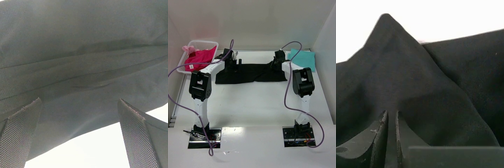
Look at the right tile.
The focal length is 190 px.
Q1. At what distance from the camera does the black shirt at x=394, y=83 appear? No need to be exact. Write numbers in words.
A1. sixteen centimetres

